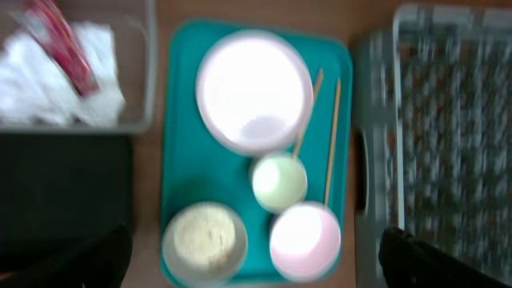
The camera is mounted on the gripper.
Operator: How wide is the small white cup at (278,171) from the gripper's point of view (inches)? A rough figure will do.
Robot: 3
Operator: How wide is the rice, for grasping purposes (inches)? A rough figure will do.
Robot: 4
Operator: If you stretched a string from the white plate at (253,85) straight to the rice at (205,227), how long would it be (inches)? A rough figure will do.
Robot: 9
